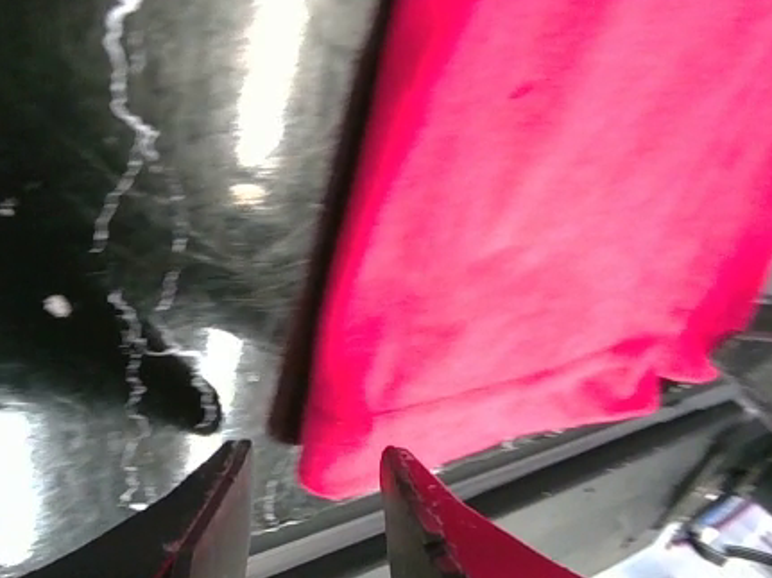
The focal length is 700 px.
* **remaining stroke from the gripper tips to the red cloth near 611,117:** 51 millimeters
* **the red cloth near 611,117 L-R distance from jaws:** right by 61 millimeters
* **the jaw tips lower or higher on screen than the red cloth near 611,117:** lower
